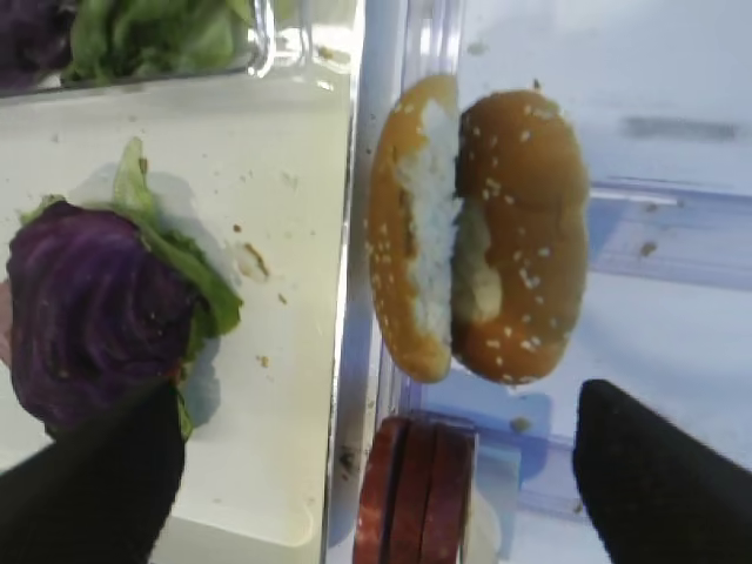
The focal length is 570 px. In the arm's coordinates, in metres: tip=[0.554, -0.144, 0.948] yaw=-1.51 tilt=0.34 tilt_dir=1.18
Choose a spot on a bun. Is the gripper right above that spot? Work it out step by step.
Bun: at (523, 185)
Spot straight below the gripper: (420, 355)
Gap right in the image: about 0.023 m
Gap up in the image: about 0.046 m
Image right, in the arm's axes = (cos(yaw), sin(yaw)) = (cos(-1.51), sin(-1.51)) = (0.061, -0.998)
Image up, in the arm's axes = (-sin(yaw), cos(yaw)) = (0.998, 0.061)
Move = gap right * image right + gap up * image up = 0.023 * (0.061, -0.998) + 0.046 * (0.998, 0.061) = (0.047, -0.020) m
Target = tip + move = (0.554, -0.144) + (0.047, -0.020) = (0.601, -0.164) m
Length of the move = sqrt(0.047^2 + (-0.020)^2) = 0.051 m
Lined up (within 0.02 m)? 0.051 >= 0.02, so no
